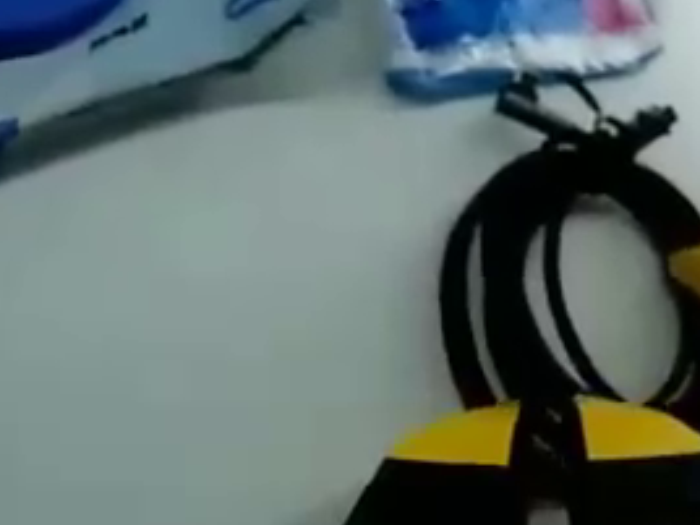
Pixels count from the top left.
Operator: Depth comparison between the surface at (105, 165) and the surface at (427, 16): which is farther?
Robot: The surface at (427, 16).
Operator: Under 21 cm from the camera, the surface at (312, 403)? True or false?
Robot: True.
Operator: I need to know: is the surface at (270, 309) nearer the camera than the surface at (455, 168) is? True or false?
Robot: True.
